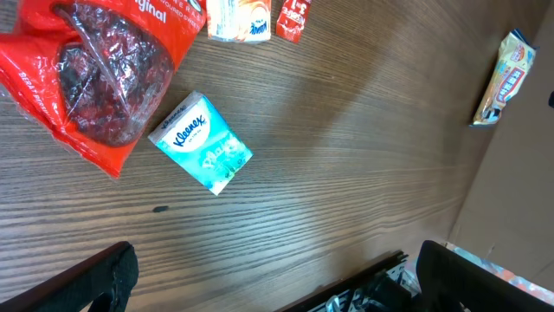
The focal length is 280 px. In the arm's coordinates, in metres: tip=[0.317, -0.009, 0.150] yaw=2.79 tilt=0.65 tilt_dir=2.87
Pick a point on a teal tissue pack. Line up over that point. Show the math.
Teal tissue pack: at (195, 138)
Spot straight below the gripper: (154, 138)
Error right in the picture ≈ 0.027 m
Error up in the picture ≈ -0.003 m
Picture right, in the arm's axes = (cos(yaw), sin(yaw)) = (cos(2.79), sin(2.79)) = (-0.939, 0.344)
Picture up, in the arm's axes = (-sin(yaw), cos(yaw)) = (-0.344, -0.939)
Move = error right × picture right + error up × picture up = 0.027 × (-0.939, 0.344) + (-0.003) × (-0.344, -0.939) = (-0.024, 0.012) m
Target = tip + move = (0.317, -0.009) + (-0.024, 0.012) = (0.293, 0.003) m
Distance to move = √((-0.024)² + 0.012²) = 0.027 m
Lined up before moving (within 0.02 m)? 0.027 ≥ 0.02, so no
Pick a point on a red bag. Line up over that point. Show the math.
Red bag: at (93, 52)
Spot straight below the gripper: (154, 138)
Error right in the picture ≈ -0.030 m
Error up in the picture ≈ 0.060 m
Picture right, in the arm's axes = (cos(yaw), sin(yaw)) = (cos(2.79), sin(2.79)) = (-0.939, 0.344)
Picture up, in the arm's axes = (-sin(yaw), cos(yaw)) = (-0.344, -0.939)
Move = error right × picture right + error up × picture up = -0.030 × (-0.939, 0.344) + 0.060 × (-0.344, -0.939) = (0.008, -0.067) m
Target = tip + move = (0.317, -0.009) + (0.008, -0.067) = (0.325, -0.076) m
Distance to move = √(0.008² + (-0.067)²) = 0.067 m
Lined up before moving (within 0.02 m)? 0.067 ≥ 0.02, so no
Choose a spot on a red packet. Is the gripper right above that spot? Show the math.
Red packet: at (293, 16)
Spot straight below the gripper: (154, 138)
Error right in the picture ≈ 0.140 m
Error up in the picture ≈ 0.085 m
Picture right, in the arm's axes = (cos(yaw), sin(yaw)) = (cos(2.79), sin(2.79)) = (-0.939, 0.344)
Picture up, in the arm's axes = (-sin(yaw), cos(yaw)) = (-0.344, -0.939)
Move = error right × picture right + error up × picture up = 0.140 × (-0.939, 0.344) + 0.085 × (-0.344, -0.939) = (-0.161, -0.032) m
Target = tip + move = (0.317, -0.009) + (-0.161, -0.032) = (0.156, -0.041) m
Distance to move = √((-0.161)² + (-0.032)²) = 0.164 m
Lined up (within 0.02 m)? 0.164 ≥ 0.02, so no
